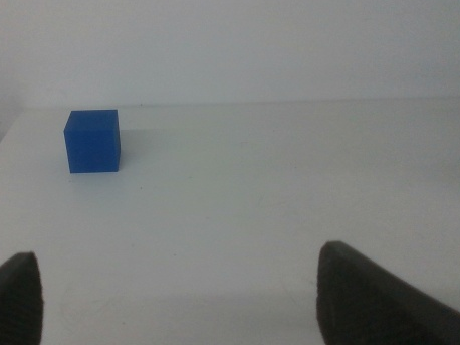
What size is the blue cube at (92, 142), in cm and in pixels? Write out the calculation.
Physical span ≈ 7.2 cm
Opposite edges: (91, 110), (93, 172)
Span in the image = sqrt((93 - 91)^2 + (172 - 110)^2) = 62 px
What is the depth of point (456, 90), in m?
0.637
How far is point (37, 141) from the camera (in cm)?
57.2
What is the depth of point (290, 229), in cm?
39.8
